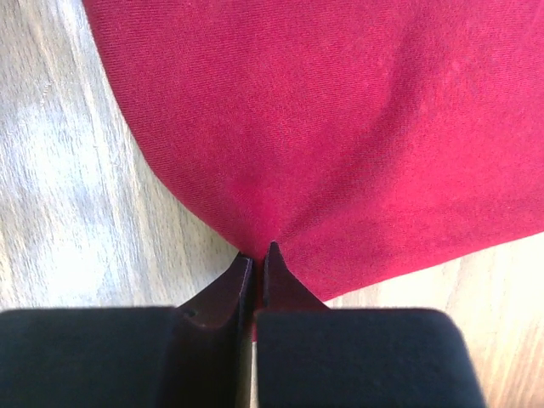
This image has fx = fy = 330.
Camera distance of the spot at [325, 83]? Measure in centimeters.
I'd estimate 13.1 centimeters.
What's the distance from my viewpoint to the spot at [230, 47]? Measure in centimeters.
Maybe 11.9 centimeters.
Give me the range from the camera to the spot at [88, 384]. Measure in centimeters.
The depth is 3.0 centimeters.
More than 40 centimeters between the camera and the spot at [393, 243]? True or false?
False.
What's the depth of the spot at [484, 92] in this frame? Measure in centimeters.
It's about 14.8 centimeters away.
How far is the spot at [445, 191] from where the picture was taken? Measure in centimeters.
The depth is 16.0 centimeters.
